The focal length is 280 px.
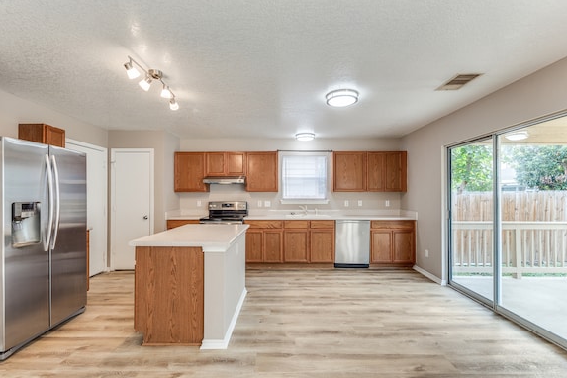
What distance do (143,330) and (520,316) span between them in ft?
11.8

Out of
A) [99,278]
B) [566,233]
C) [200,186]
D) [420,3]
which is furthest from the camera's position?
[200,186]

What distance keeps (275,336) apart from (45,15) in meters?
2.88

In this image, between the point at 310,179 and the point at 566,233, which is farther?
the point at 310,179

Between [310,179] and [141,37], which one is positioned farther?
[310,179]

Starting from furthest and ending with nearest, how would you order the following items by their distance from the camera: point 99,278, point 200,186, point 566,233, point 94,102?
point 200,186, point 99,278, point 94,102, point 566,233

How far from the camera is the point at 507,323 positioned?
2775 mm

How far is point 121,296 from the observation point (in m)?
3.51

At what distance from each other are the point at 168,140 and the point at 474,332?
198 inches

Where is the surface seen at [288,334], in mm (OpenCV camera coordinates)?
(44, 1338, 2529)

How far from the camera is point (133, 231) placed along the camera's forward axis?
4.70m

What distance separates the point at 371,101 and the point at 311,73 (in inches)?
43.9

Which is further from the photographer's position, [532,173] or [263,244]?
[263,244]

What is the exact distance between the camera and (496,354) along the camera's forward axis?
222cm

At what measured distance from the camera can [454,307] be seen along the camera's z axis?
318 centimetres

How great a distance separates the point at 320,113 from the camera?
150 inches

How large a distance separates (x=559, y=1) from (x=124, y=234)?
5.56 m

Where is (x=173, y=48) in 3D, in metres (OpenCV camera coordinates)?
(-0.83, -1.06, 2.12)

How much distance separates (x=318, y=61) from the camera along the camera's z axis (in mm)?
2317

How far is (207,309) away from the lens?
7.73ft

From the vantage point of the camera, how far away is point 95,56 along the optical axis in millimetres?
2241

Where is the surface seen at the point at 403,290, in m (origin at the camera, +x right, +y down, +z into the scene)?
(1.62, 1.38, 3.76)

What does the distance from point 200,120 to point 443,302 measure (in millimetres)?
4058
